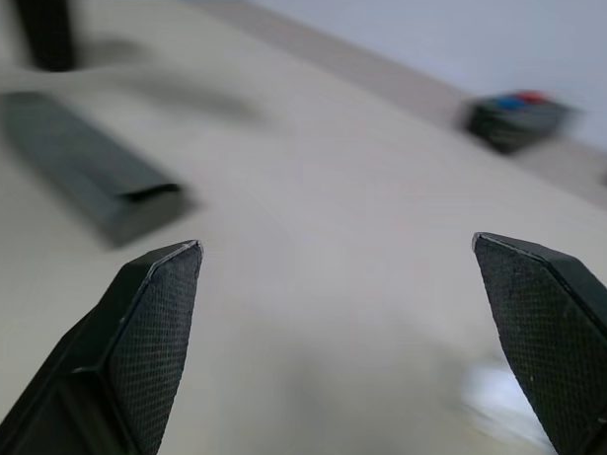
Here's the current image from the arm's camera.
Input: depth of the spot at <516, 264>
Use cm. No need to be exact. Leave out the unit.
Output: 8
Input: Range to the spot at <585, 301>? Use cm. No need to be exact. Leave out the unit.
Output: 6
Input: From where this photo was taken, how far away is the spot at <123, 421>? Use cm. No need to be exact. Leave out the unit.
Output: 6
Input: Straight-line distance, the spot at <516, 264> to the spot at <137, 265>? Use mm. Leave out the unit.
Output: 77
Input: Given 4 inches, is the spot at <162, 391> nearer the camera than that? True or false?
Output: True
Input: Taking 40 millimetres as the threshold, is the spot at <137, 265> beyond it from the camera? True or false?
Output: True
